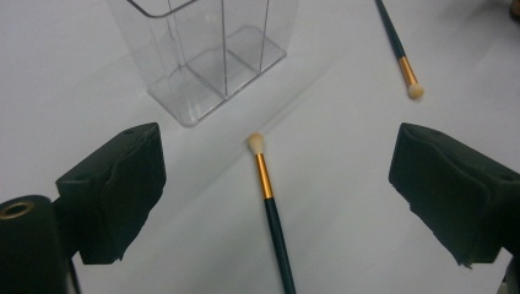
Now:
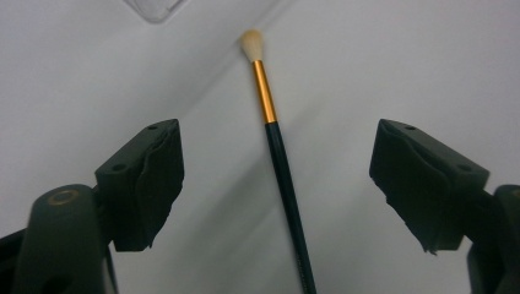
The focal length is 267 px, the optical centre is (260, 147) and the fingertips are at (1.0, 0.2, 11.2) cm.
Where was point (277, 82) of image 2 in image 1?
[274, 169]
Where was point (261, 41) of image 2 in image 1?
[263, 140]
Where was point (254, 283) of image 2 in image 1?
out of view
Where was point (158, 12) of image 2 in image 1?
[192, 120]
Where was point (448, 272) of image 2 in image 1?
out of view
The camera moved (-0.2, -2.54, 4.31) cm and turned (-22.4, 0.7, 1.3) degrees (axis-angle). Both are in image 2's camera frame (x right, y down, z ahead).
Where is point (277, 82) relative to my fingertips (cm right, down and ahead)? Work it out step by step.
Match in image 1: (274, 169)
Lens distortion: small
Corrected for the turn = (274, 169) rotated by (22.4, -0.7, -1.3) degrees = (271, 62)
Shift in y = 62 - 82 = -20 px
Pixels from centre = 62 - 147 = -85 px
Depth = (focal length * move down - pixels from centre * move ahead) / shift = (267 * (-2.54) - (-85) * 4.31) / (-20) = (-678.18 - (-366.35)) / (-20) = -311.83 / (-20) = 15.6 cm
Right of the camera = (x - centre x) * depth / focal length = (277 - 260) * 15.6 / 267 = 1.0 cm
Down from the camera = (y - centre y) * depth / focal length = (82 - 147) * 15.6 / 267 = -3.8 cm
Offset = (right, down, depth) - fingertips = (1.0, -3.8, 15.6) - (1.0, 0.2, 11.2) = (0.0, -4.0, 4.4) cm
Between the fingers? no
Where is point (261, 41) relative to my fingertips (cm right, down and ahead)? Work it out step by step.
Match in image 1: (263, 140)
Lens distortion: small, but the parallax is too slight for a reliable depth
Depth ≈ 15.5 cm
Right of the camera = (x - centre x) * depth / focal length = (261 - 260) * 15.5 / 267 = 0.1 cm
Down from the camera = (y - centre y) * depth / focal length = (41 - 147) * 15.5 / 267 = -6.2 cm
Offset = (right, down, depth) - fingertips = (0.1, -6.2, 15.5) - (1.0, 0.2, 11.2) = (-0.9, -6.4, 4.3) cm
Between the fingers? no
